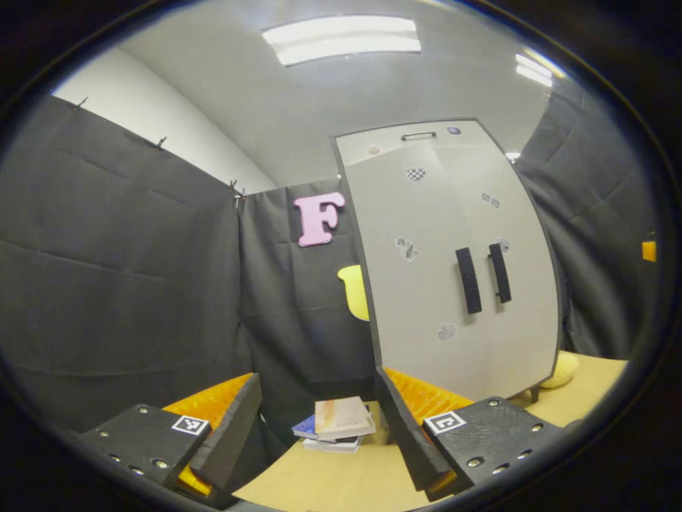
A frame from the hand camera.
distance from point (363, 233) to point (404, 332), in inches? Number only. 15.0
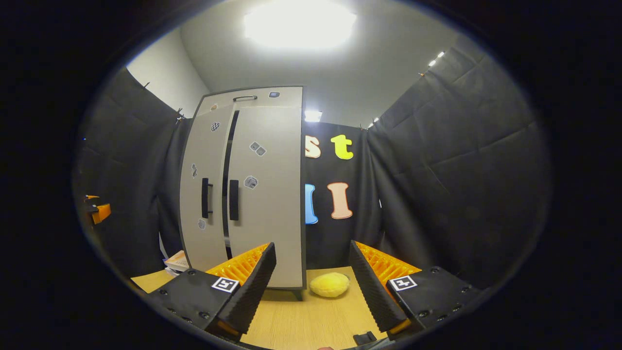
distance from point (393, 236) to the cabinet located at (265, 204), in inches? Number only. 34.8
